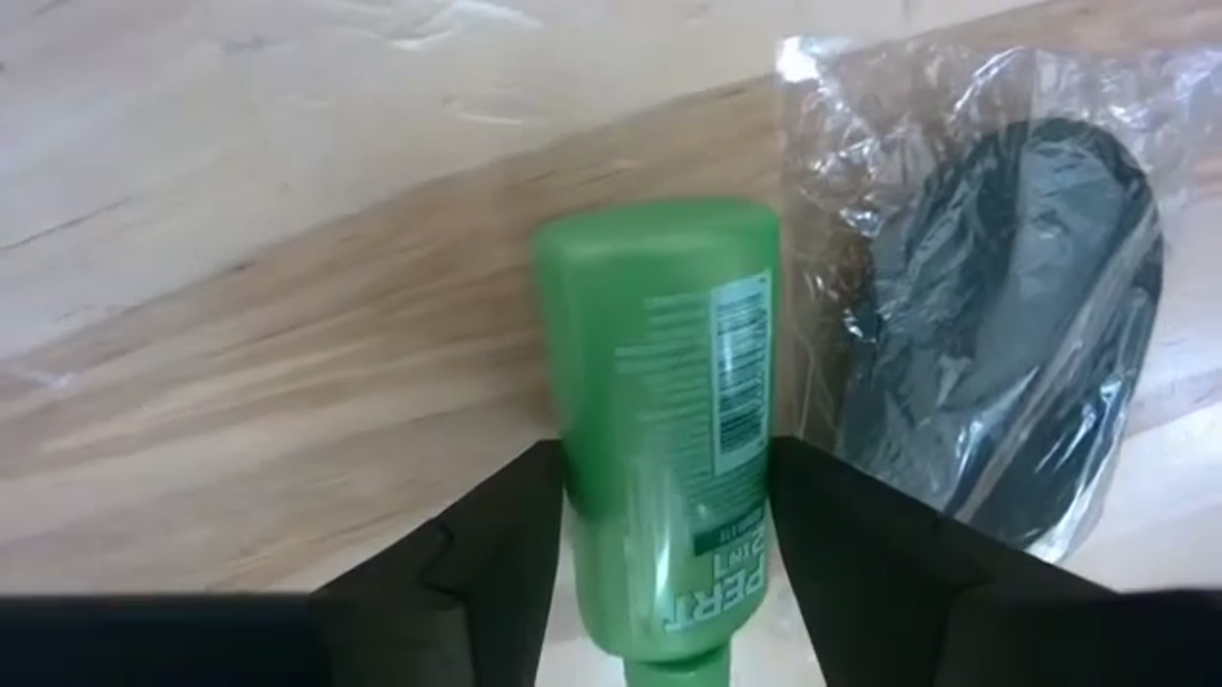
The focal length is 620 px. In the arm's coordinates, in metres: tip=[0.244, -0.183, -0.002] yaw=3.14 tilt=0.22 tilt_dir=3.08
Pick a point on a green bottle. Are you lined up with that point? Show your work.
Green bottle: at (655, 270)
Going straight down, the gripper lands at: (672, 457)
Gap right in the picture ≈ -0.007 m
Gap up in the picture ≈ 0.037 m
Picture right, in the arm's axes = (cos(yaw), sin(yaw)) = (cos(3.14), sin(3.14)) = (-1.000, 0.002)
Picture up, in the arm's axes = (-sin(yaw), cos(yaw)) = (-0.002, -1.000)
Move = gap right × picture right + gap up × picture up = -0.007 × (-1.000, 0.002) + 0.037 × (-0.002, -1.000) = (0.007, -0.037) m
New position = tip + move = (0.244, -0.183) + (0.007, -0.037) = (0.251, -0.220) m
Length of the move = √(0.007² + (-0.037)²) = 0.038 m
Lined up (within 0.02 m)? 0.038 ≥ 0.02, so no
